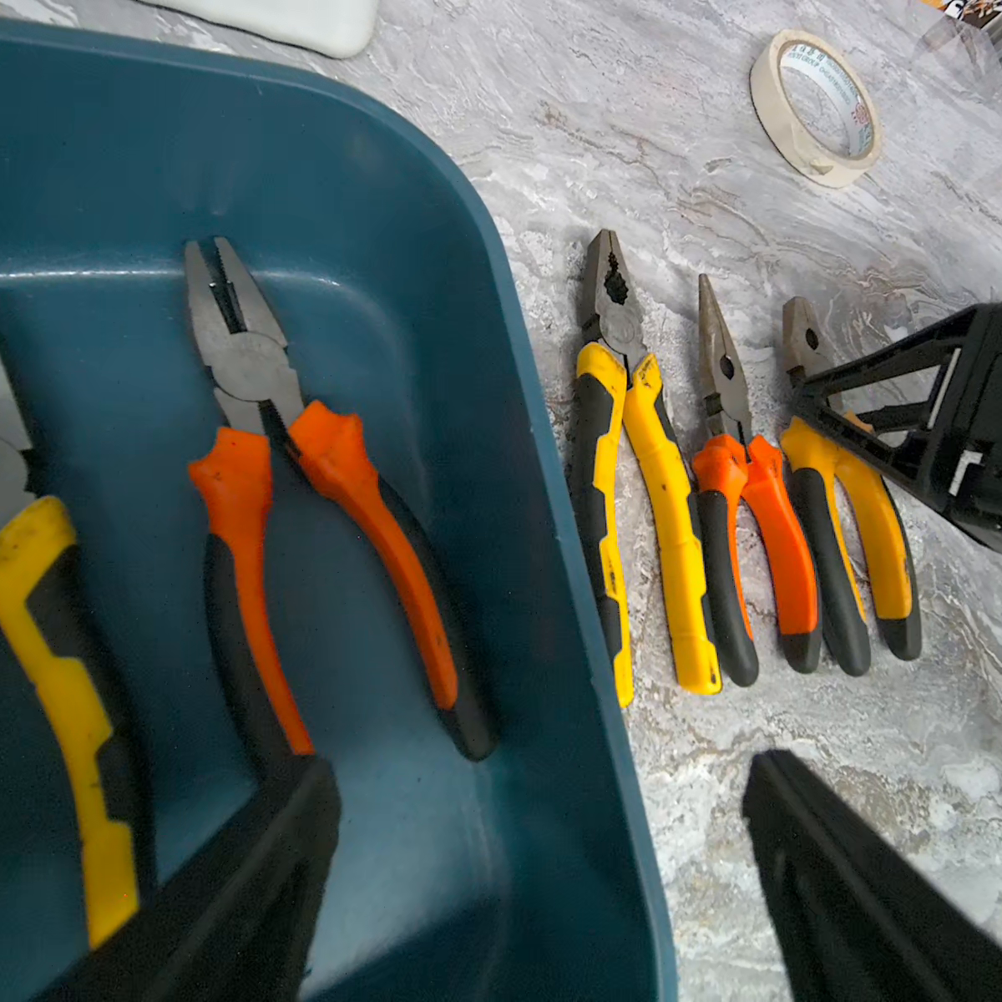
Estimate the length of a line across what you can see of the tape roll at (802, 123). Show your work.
Actual size ~ 8.9 cm
Edges: (766, 50), (866, 170)
Size in pixels = sqrt((866 - 766)**2 + (170 - 50)**2) = 156 px
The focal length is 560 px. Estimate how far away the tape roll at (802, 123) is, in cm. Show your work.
Depth = focal length * actual size / size in pixels = 560 * 8.9 / 156 = 31.9 cm
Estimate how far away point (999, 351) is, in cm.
20.5
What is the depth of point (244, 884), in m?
0.072
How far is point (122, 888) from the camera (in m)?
0.119
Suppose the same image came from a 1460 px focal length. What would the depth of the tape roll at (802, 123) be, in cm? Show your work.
Depth = focal length * actual size / size in pixels = 1460 * 8.9 / 156 = 83.3 cm
